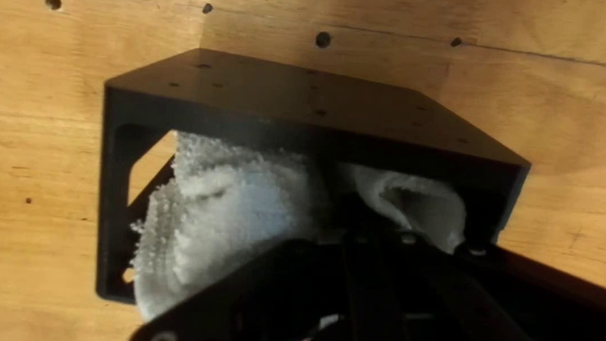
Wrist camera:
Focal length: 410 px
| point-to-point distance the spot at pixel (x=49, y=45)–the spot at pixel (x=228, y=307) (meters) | 0.23 |
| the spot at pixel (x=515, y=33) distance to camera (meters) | 0.25 |
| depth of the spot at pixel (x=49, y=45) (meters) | 0.24 |
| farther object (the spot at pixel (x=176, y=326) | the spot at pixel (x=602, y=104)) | spot at pixel (x=602, y=104) |
